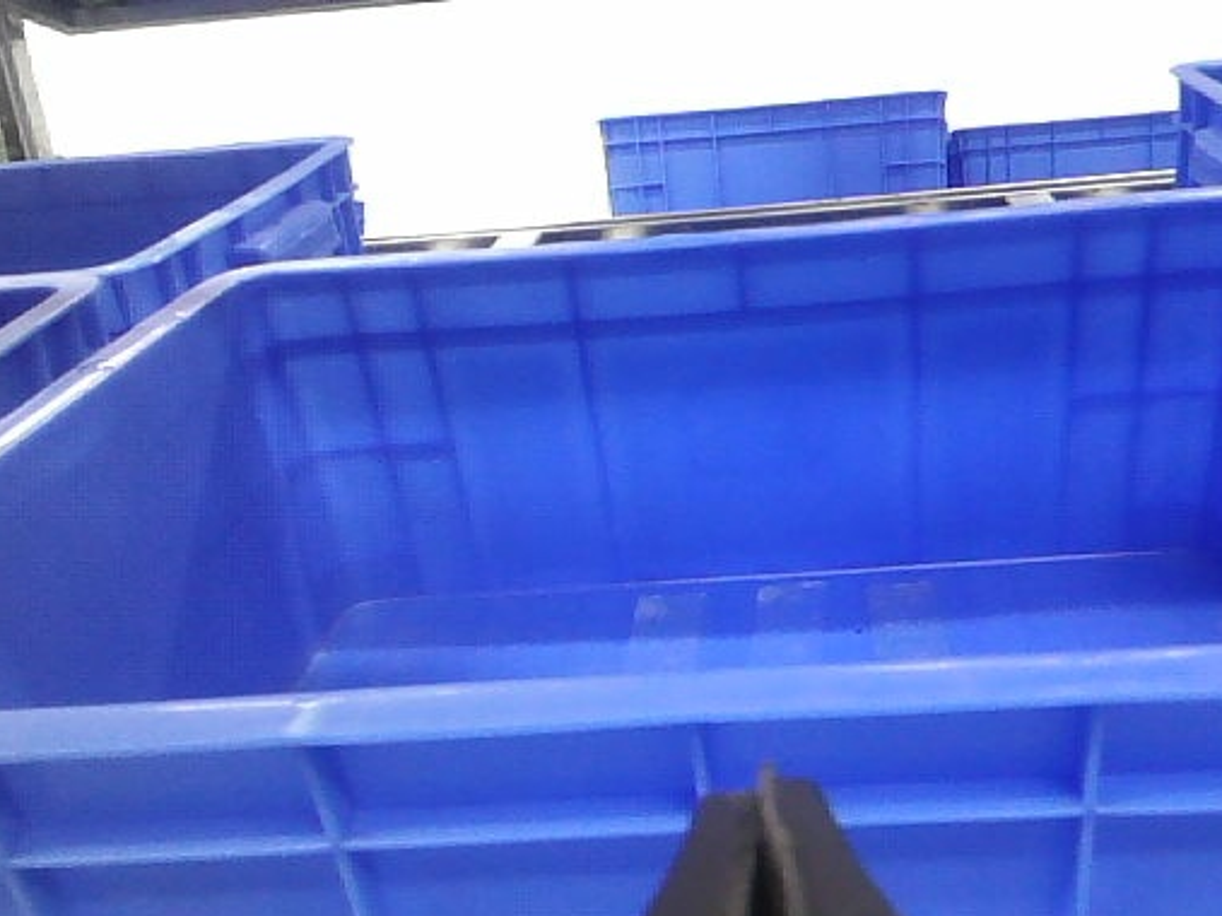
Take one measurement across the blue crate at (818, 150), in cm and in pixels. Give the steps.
Real span ~ 39.5 cm
Edge pixels: (609, 168), (945, 139)
Span in the image = sqrt((945 - 609)**2 + (168 - 139)**2) = 337 px
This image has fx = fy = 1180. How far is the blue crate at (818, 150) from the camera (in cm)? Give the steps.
Distance = focal length * real span / span in the image = 1180 * 39.5 / 337 = 138.3 cm
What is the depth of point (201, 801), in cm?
20.5
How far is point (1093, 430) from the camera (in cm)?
49.8
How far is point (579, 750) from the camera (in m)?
0.20
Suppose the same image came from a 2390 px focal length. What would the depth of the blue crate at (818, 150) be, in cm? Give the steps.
Distance = focal length * real span / span in the image = 2390 * 39.5 / 337 = 280.1 cm
